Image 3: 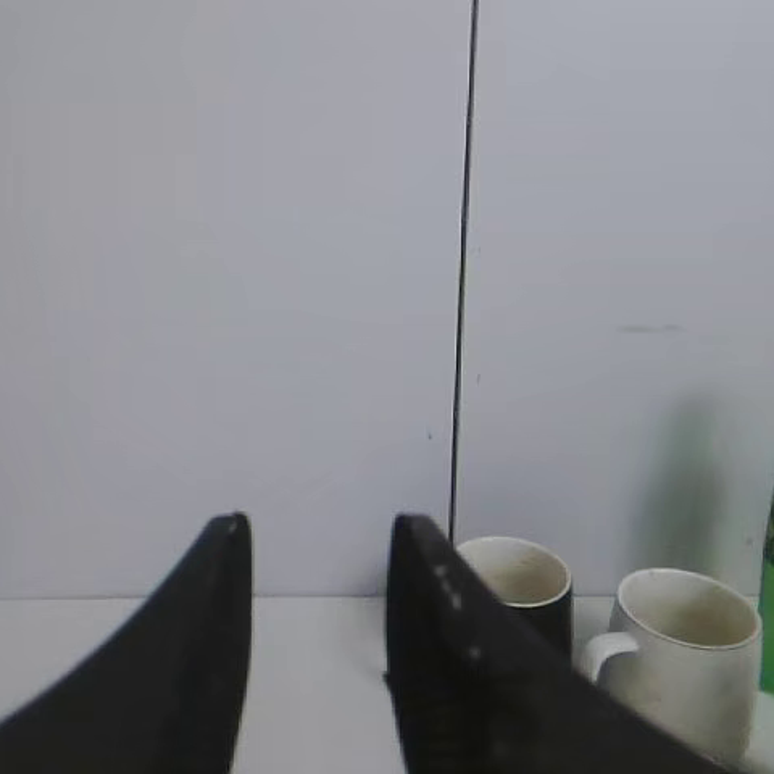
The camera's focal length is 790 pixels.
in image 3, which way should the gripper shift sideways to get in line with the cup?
Right

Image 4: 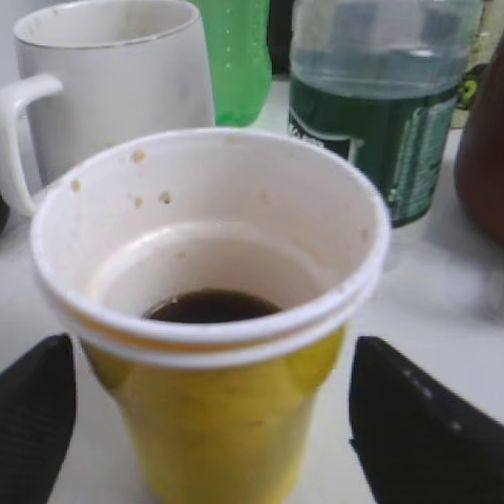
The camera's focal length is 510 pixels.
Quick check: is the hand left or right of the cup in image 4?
Right

